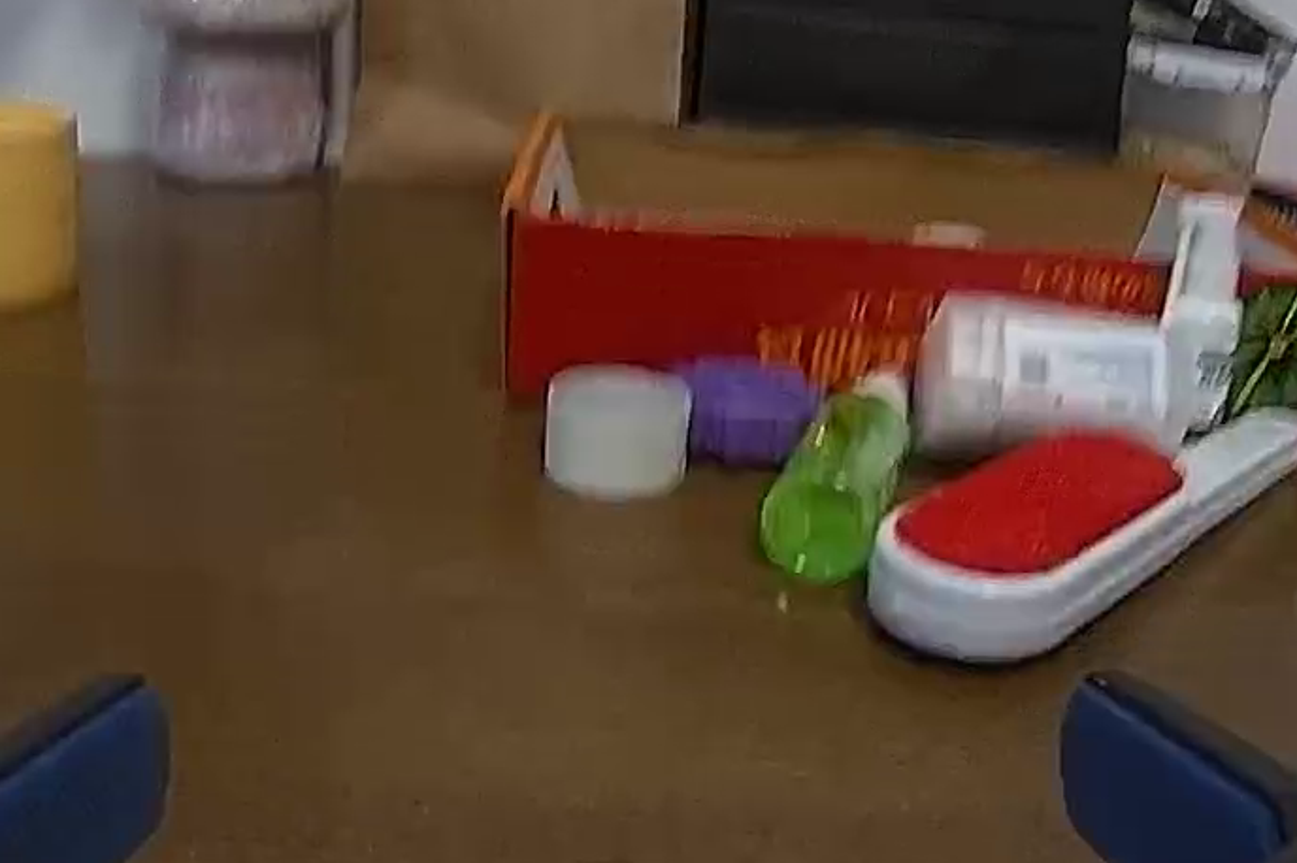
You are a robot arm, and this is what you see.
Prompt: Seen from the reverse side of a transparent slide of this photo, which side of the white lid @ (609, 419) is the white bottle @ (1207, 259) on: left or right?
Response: left

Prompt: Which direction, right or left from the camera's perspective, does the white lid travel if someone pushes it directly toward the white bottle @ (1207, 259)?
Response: right

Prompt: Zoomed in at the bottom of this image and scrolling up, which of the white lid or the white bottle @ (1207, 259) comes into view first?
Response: the white lid

